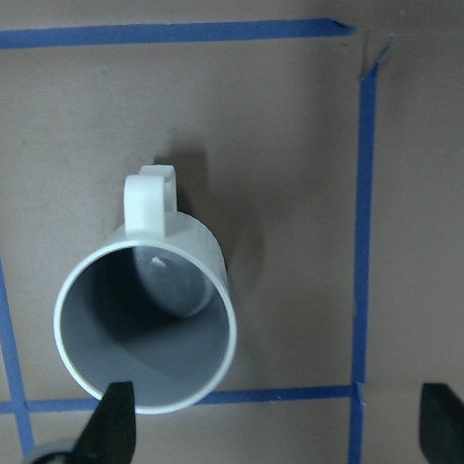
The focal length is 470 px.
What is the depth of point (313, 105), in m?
0.281
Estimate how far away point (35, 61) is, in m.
0.269
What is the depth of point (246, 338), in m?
0.324
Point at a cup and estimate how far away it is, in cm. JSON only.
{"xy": [143, 315], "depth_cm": 30.1}
